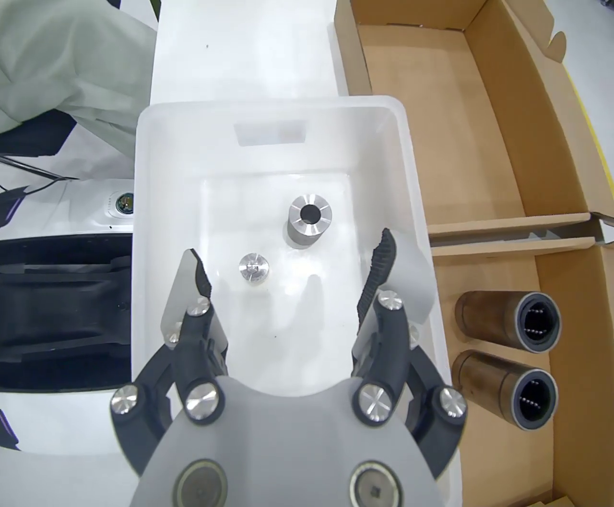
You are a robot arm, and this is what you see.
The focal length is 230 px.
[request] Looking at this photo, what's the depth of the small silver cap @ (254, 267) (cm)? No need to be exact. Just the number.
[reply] 19
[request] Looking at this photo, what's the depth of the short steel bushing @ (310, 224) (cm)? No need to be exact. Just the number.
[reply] 20
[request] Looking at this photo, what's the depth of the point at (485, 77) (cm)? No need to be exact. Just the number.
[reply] 29
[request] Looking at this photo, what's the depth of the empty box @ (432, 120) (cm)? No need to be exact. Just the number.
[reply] 28
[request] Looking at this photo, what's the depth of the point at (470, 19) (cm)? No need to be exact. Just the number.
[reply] 30
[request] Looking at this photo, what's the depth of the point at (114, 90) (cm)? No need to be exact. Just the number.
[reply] 36
